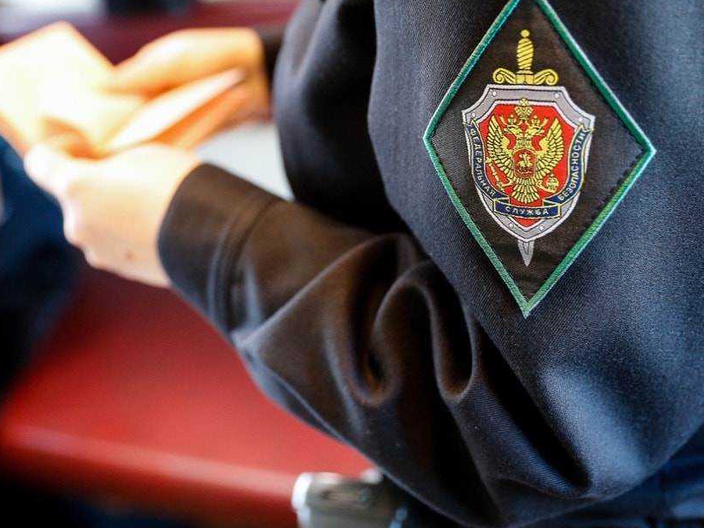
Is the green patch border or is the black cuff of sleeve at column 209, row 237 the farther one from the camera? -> Looking at the green patch border and the black cuff of sleeve at column 209, row 237, the one further back is the black cuff of sleeve.
